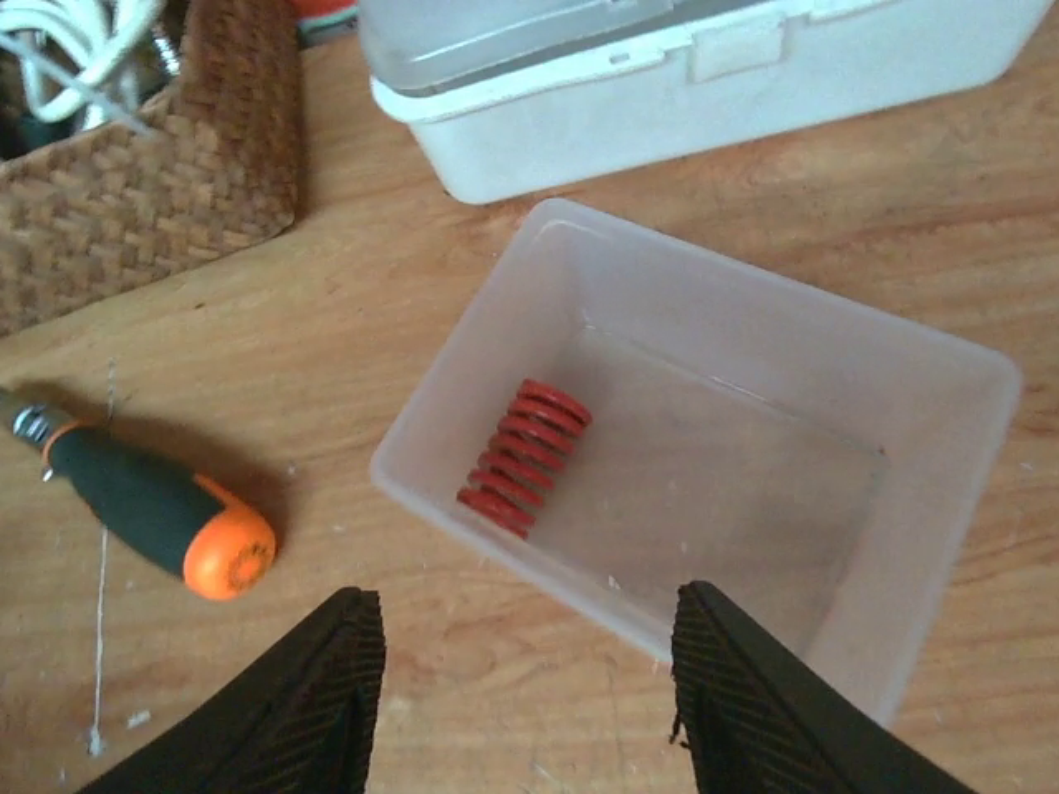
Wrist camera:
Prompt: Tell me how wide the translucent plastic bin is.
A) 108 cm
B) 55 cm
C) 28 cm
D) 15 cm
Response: D

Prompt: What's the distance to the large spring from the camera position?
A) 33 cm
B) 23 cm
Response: B

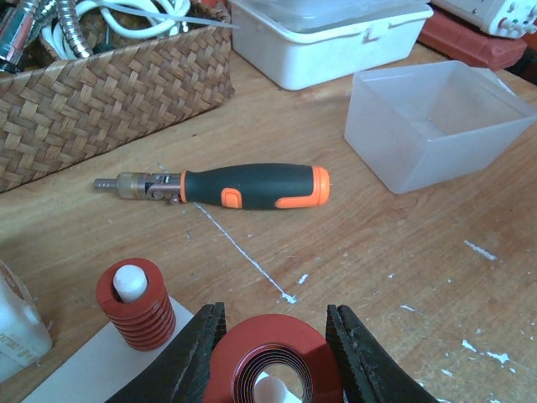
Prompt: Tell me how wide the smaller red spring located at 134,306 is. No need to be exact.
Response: 3 cm.

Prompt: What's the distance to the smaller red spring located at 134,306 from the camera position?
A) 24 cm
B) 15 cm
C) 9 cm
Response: B

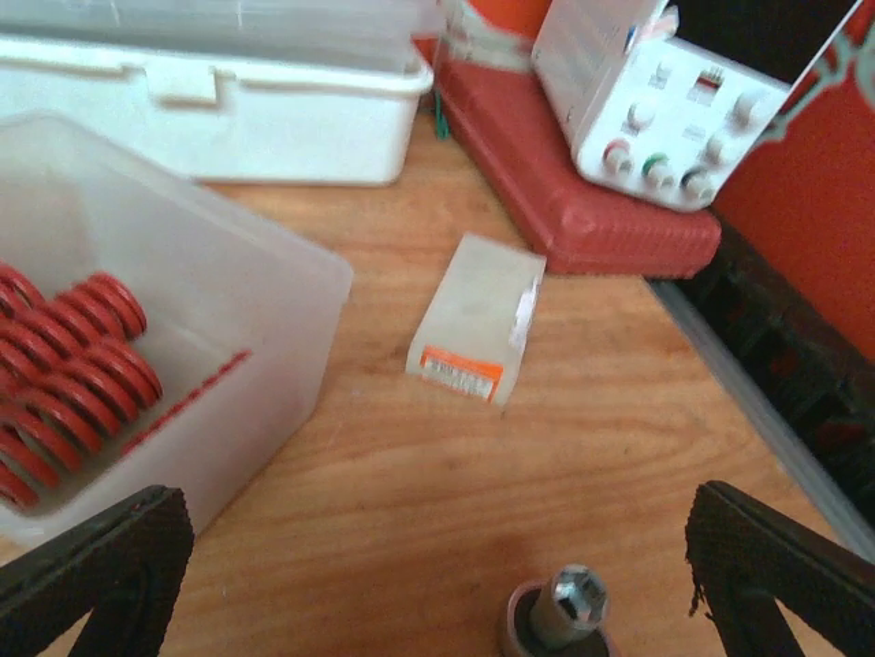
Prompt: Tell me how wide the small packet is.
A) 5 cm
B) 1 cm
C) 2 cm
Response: A

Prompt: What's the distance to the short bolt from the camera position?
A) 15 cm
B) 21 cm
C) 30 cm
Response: A

